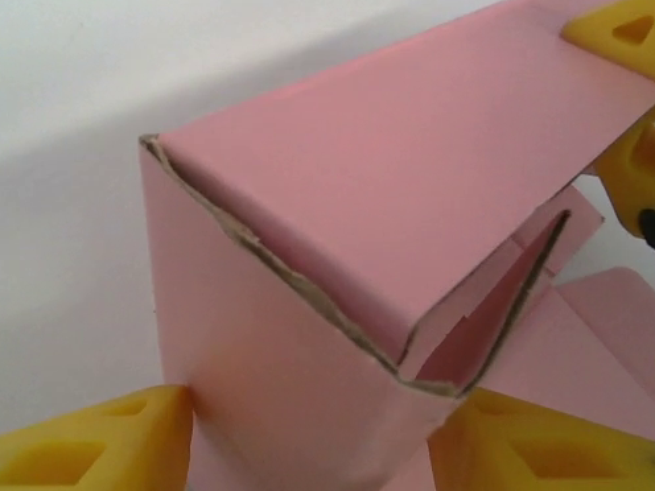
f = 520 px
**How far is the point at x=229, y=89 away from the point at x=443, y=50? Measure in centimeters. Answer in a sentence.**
My estimate is 12 centimeters.

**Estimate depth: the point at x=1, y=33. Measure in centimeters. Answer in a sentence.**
Its depth is about 17 centimeters.

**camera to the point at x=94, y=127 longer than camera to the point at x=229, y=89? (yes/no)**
No.

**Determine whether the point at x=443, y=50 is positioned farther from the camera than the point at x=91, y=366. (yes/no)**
No.

